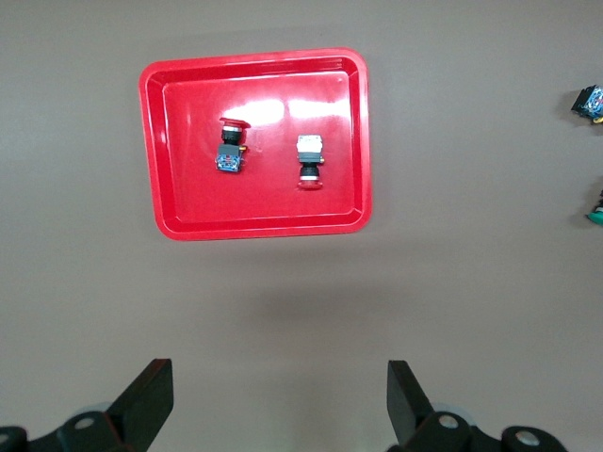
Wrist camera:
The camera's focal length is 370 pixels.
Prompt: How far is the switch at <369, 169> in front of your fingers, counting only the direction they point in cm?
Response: no switch in this image

